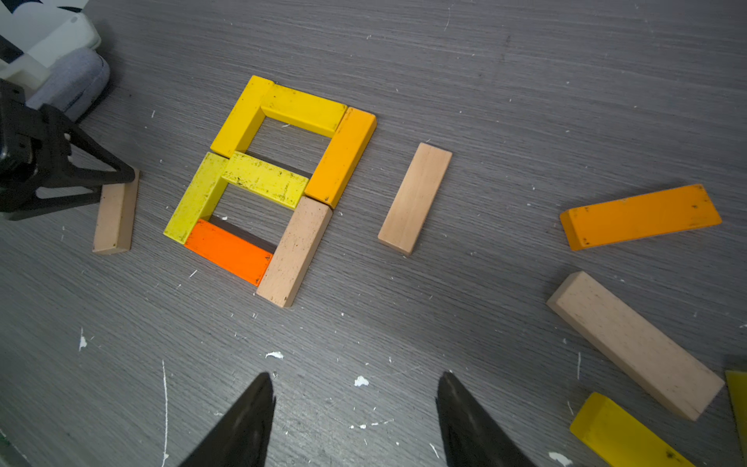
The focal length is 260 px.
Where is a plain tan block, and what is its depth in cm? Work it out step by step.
Position in the image: (115, 215)
Edges: (99, 208), (134, 213)
Size in pixels = sqrt((134 - 99)**2 + (213 - 208)**2) = 35 px
Actual size ~ 3.6 cm
Depth = focal length * actual size / size in pixels = 260 * 3.6 / 35 = 26.7 cm
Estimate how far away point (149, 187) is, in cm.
30.0
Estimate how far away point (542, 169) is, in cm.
21.6
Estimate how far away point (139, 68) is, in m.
0.36
